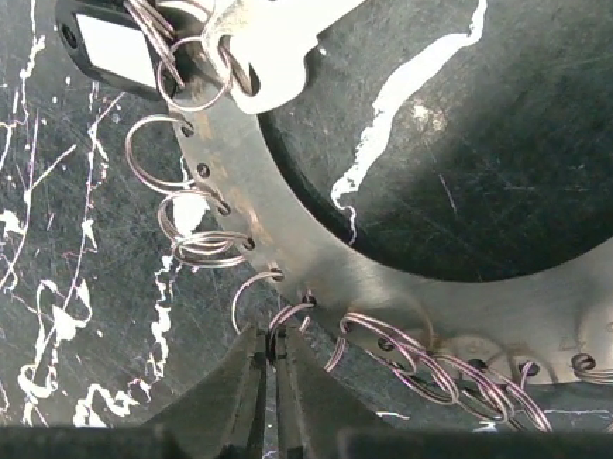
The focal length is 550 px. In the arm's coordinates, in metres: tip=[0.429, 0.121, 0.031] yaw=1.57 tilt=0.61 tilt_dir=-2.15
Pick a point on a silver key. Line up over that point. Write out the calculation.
Silver key: at (296, 7)
Going straight down, the gripper lands at: (291, 313)
Offset right in the image: about 0.001 m
Offset up in the image: about 0.081 m
Image right, in the arm's axes = (cos(yaw), sin(yaw)) = (cos(1.57), sin(1.57)) = (0.001, 1.000)
Image up, in the arm's axes = (-sin(yaw), cos(yaw)) = (-1.000, 0.001)
Move = offset right * image right + offset up * image up = 0.001 * (0.001, 1.000) + 0.081 * (-1.000, 0.001) = (-0.081, 0.001) m
New position = tip + move = (0.429, 0.121) + (-0.081, 0.001) = (0.348, 0.122) m
Length of the move = sqrt((-0.081)^2 + 0.001^2) = 0.081 m
Lined up already (within 0.02 m)? 0.081 >= 0.02, so no
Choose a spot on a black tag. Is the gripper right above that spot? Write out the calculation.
Black tag: at (114, 44)
Going straight down, the gripper lands at: (291, 313)
Offset right in the image: about -0.047 m
Offset up in the image: about 0.070 m
Image right, in the arm's axes = (cos(yaw), sin(yaw)) = (cos(1.57), sin(1.57)) = (0.001, 1.000)
Image up, in the arm's axes = (-sin(yaw), cos(yaw)) = (-1.000, 0.001)
Move = offset right * image right + offset up * image up = -0.047 * (0.001, 1.000) + 0.070 * (-1.000, 0.001) = (-0.070, -0.047) m
New position = tip + move = (0.429, 0.121) + (-0.070, -0.047) = (0.359, 0.074) m
Length of the move = sqrt((-0.070)^2 + (-0.047)^2) = 0.084 m
Lined up (within 0.02 m)? 0.084 >= 0.02, so no
